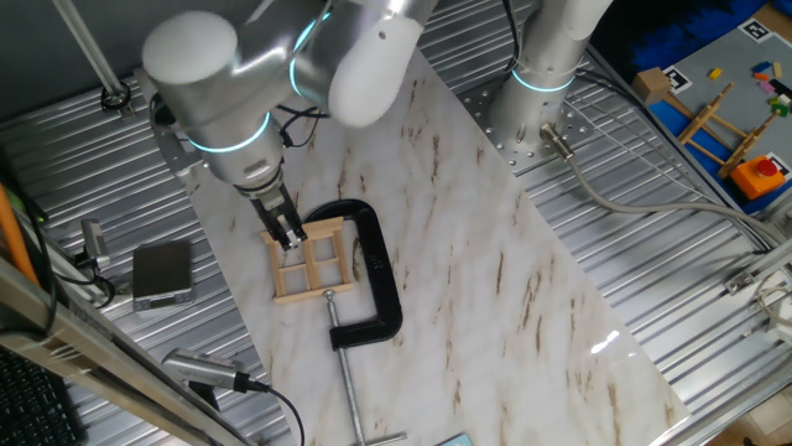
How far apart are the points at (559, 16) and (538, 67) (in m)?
0.119
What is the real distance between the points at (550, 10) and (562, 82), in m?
0.167
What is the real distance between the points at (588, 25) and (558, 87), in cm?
14.8
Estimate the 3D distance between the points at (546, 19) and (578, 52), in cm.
9.8
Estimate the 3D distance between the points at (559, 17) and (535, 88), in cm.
16.9
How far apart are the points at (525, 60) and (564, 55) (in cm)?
7.4
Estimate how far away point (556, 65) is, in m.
1.016
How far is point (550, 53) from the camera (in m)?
0.996
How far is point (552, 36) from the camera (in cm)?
96.6
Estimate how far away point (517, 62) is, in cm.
106.5
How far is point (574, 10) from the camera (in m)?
0.890
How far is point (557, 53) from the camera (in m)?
0.993
